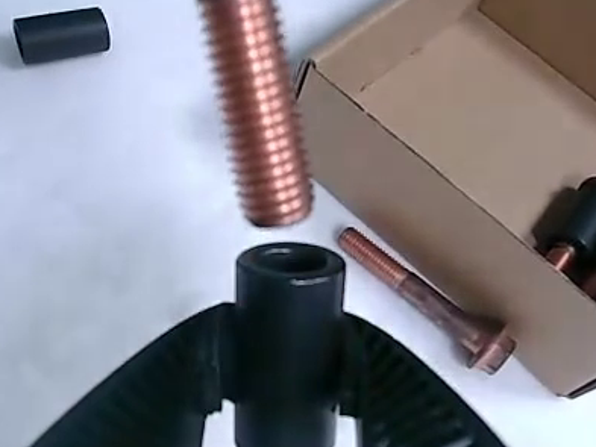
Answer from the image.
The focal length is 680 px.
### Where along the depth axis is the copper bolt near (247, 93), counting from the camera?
approximately 9.3 cm

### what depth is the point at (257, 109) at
approximately 9.4 cm

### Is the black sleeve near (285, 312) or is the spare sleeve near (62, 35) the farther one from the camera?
the spare sleeve

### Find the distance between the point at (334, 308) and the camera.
approximately 11.9 cm

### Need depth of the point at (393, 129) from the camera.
approximately 30.4 cm

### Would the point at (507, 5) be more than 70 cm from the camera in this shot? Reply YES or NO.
NO

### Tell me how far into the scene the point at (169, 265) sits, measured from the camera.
approximately 24.5 cm

